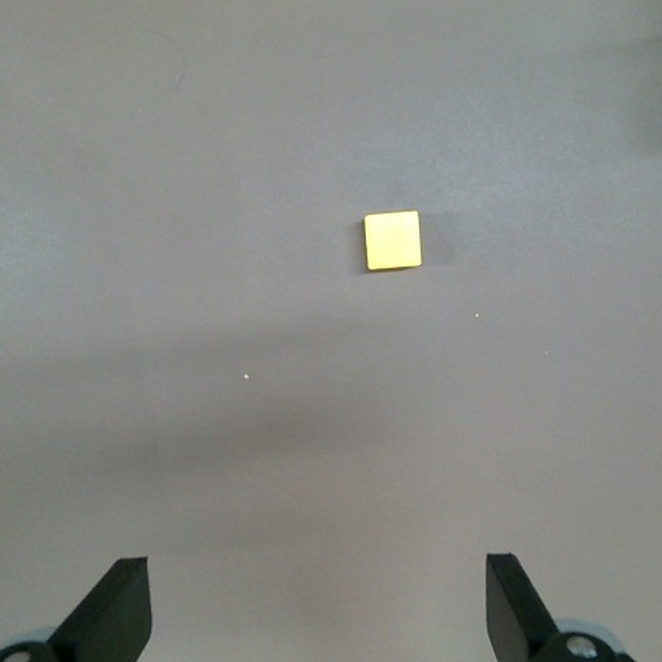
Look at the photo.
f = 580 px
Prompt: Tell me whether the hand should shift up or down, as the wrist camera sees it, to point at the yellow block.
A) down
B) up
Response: B

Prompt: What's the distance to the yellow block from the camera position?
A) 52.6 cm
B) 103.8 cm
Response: A

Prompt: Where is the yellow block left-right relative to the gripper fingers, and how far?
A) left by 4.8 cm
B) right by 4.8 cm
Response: B

